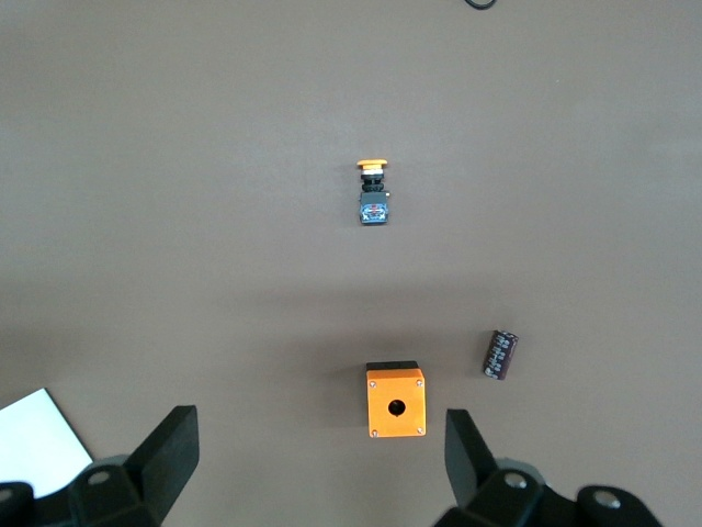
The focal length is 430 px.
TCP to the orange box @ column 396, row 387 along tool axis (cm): 35.6
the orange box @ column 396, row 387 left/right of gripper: right
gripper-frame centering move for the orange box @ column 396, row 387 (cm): 6.8 to the right; 13.6 down
